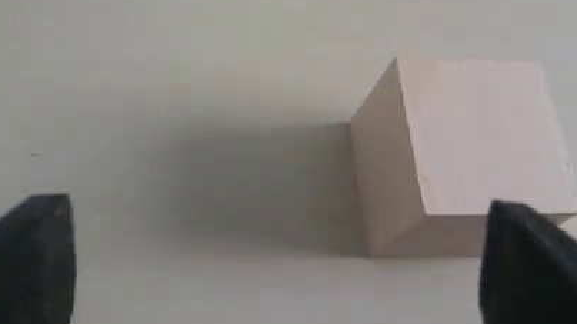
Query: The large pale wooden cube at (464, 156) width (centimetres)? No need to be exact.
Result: Around 11 cm, I'd say.
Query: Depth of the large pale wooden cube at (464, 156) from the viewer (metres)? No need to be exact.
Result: About 0.32 m from the camera.
